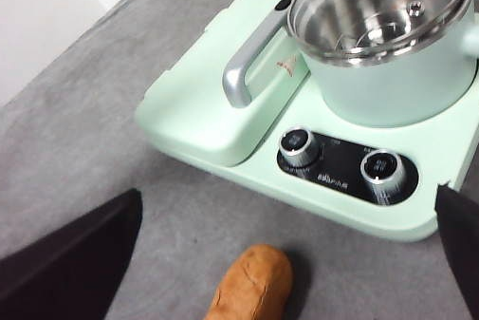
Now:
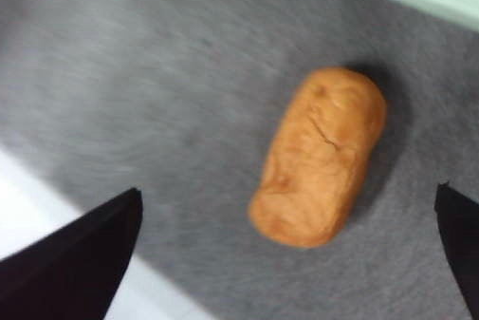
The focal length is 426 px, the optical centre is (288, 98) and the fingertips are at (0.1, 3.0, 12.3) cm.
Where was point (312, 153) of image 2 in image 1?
[240, 287]
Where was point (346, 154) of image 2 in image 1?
[259, 287]
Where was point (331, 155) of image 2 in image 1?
[250, 287]
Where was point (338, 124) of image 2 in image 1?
[256, 269]
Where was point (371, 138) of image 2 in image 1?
[276, 281]
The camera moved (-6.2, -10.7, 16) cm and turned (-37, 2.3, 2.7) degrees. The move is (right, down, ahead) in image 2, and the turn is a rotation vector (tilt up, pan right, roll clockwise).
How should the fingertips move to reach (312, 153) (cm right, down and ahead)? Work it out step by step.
Same point in image 1: (240, 287)
Lens distortion: small
Without the rotation = (240, 287) rotated by (37, -2.3, -2.7) degrees = (228, 2)
Parallax in y = 2 − 153 = -151 px
Pixels from centre = 2 − 98 = -96 px
Depth = (focal length × move down − pixels from centre × move ahead) / parallax = (426 × (-10.7) − (-96) × 16) / (-151) = (-4558.2 − (-1536)) / (-151) = -3022.2 / (-151) = 20.0 cm
Right of the camera = (x − centre x) × depth / focal length = (312 − 288) × 20.0 / 426 = 1.1 cm
Down from the camera = (y − centre y) × depth / focal length = (153 − 98) × 20.0 / 426 = 2.6 cm
Offset = (right, down, depth) − fingertips = (1.1, 2.6, 20.0) − (0.1, 3.0, 12.3) = (1.0, -0.4, 7.7) cm
Is that point where the fingertips would close? no
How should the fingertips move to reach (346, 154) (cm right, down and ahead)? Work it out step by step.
Same point in image 1: (259, 287)
Lens distortion: small
Without the rotation = (259, 287) rotated by (37, -2.3, -2.7) degrees = (246, 1)
Parallax in y = 1 − 154 = -153 px
Pixels from centre = 1 − 98 = -97 px
Depth = (focal length × move down − pixels from centre × move ahead) / parallax = (426 × (-10.7) − (-97) × 16) / (-153) = (-4558.2 − (-1552)) / (-153) = -3006.2 / (-153) = 19.6 cm
Right of the camera = (x − centre x) × depth / focal length = (346 − 288) × 19.6 / 426 = 2.7 cm
Down from the camera = (y − centre y) × depth / focal length = (154 − 98) × 19.6 / 426 = 2.6 cm
Offset = (right, down, depth) − fingertips = (2.7, 2.6, 19.6) − (0.1, 3.0, 12.3) = (2.6, -0.4, 7.3) cm
Is that point where the fingertips would close? no
